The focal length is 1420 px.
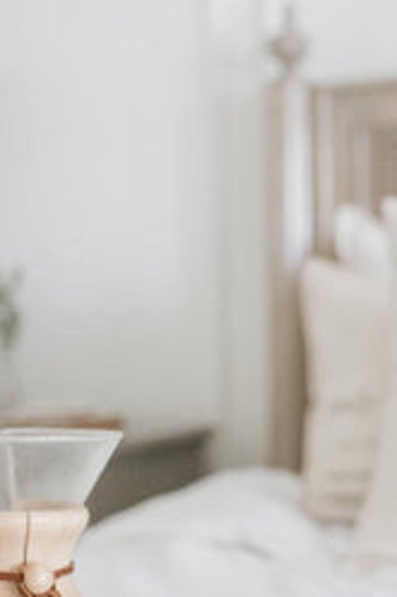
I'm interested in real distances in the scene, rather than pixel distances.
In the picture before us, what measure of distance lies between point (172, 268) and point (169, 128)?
10.3 inches

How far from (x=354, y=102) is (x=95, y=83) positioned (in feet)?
1.99

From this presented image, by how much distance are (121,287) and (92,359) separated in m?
0.16

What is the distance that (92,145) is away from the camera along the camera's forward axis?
2818mm

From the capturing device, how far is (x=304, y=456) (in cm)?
237

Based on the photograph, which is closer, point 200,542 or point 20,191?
point 200,542

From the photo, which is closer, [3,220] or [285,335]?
[285,335]

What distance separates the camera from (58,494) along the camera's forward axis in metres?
0.78

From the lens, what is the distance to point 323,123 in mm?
2448

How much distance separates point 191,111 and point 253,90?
5.3 inches

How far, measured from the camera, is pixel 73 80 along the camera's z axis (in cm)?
284

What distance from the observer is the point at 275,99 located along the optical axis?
8.10 feet

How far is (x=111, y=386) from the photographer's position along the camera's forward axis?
2.80 meters

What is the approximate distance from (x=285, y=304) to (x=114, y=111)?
63 centimetres

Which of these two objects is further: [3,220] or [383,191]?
[3,220]

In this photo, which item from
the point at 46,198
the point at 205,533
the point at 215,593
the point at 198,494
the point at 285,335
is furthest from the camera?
the point at 46,198

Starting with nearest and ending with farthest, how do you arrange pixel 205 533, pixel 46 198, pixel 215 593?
pixel 215 593 < pixel 205 533 < pixel 46 198

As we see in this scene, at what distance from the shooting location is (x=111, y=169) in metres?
2.79

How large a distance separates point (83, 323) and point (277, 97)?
639 millimetres

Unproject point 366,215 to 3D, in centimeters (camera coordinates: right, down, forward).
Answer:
(28, -14, 240)

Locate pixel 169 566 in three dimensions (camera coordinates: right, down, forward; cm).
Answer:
(-3, 30, 155)

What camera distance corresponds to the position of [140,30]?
277 cm

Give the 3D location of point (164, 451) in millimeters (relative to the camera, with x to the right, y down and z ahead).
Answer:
(-59, 270, 2501)
